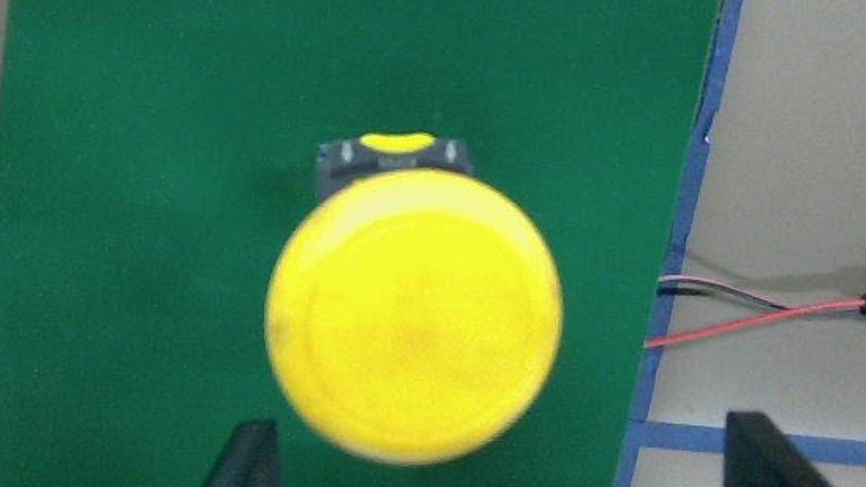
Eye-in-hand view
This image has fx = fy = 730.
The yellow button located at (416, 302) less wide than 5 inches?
yes
